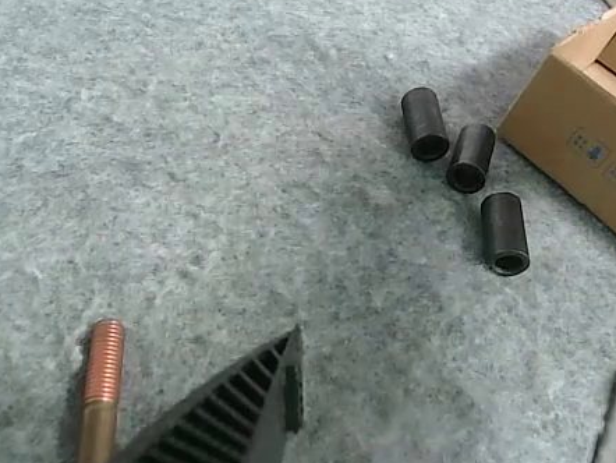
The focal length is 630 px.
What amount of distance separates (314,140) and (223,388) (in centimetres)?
18.5

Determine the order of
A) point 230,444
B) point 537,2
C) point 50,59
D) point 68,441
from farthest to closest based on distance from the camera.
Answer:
point 537,2 → point 50,59 → point 68,441 → point 230,444

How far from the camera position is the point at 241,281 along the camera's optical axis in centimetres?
22.2

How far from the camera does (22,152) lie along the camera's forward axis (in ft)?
0.753

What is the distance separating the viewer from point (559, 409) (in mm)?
224

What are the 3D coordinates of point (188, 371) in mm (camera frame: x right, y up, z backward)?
(-37, -43, -195)

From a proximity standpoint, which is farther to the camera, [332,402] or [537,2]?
[537,2]

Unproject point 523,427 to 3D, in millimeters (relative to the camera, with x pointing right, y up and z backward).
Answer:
(75, -68, -215)

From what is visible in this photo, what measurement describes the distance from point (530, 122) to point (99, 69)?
0.200 meters

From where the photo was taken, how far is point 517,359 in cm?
23.4

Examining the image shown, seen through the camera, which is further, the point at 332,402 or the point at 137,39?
the point at 137,39

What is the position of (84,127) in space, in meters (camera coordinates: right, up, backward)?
(-0.085, 0.039, -0.246)

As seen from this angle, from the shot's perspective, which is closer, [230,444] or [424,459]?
[230,444]

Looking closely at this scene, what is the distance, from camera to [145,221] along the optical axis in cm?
22.7

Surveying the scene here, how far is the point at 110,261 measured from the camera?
212 millimetres

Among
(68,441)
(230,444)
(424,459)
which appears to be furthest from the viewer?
(424,459)

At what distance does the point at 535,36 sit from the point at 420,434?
0.309 meters

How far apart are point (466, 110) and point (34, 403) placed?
0.249 m

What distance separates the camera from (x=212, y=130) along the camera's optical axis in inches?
10.47

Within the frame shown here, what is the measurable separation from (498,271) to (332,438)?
109mm

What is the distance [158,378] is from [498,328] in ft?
0.424

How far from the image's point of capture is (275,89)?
0.295m

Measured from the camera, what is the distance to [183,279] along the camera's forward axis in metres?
0.216
